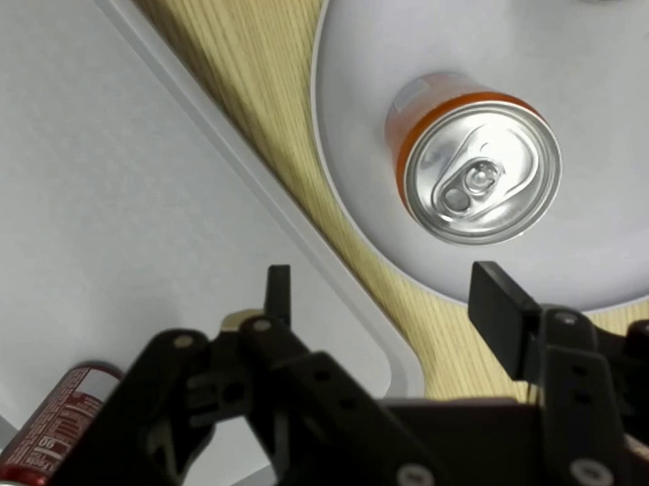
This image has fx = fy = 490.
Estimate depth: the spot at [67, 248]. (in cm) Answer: around 30.6 centimeters
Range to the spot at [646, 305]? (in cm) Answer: around 31.6 centimeters
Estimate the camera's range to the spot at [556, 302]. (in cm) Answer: around 30.7 centimeters
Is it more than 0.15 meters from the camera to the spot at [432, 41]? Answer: yes
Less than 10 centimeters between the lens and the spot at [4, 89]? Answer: no
